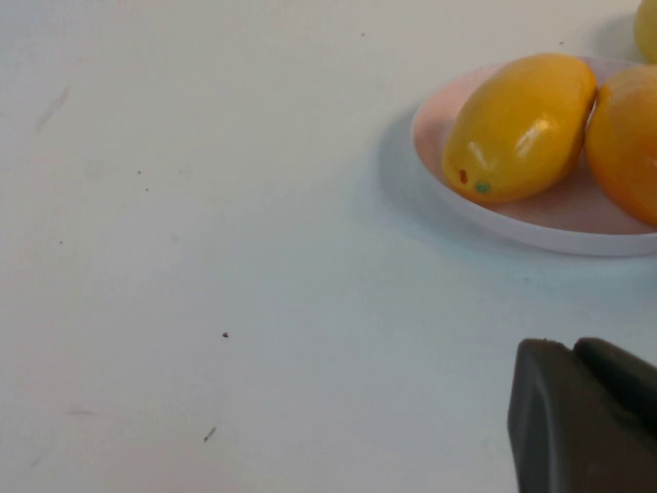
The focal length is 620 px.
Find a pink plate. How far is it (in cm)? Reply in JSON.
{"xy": [569, 218], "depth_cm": 31.9}
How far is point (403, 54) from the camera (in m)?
0.486
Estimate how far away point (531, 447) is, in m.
0.078
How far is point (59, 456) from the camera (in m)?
0.256
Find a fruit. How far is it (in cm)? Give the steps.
Pixel: (514, 143)
Edges: (461, 111), (581, 145)
Size in pixels = √((581 − 461)² + (145 − 111)²) = 125 px
Real size ≈ 6.1 cm
Distance = focal length × real size / size in pixels = 620 × 6.1 / 125 = 30.3 cm
